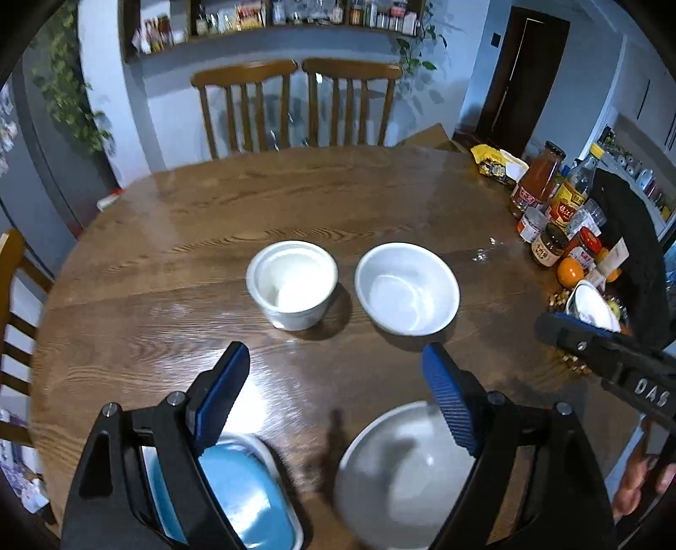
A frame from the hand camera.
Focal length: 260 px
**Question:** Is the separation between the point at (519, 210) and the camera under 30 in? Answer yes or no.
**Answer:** Yes.

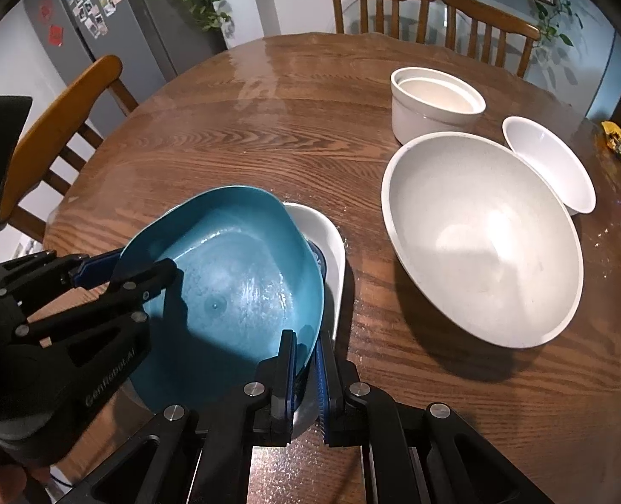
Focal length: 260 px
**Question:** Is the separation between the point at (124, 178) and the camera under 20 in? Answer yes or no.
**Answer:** Yes.

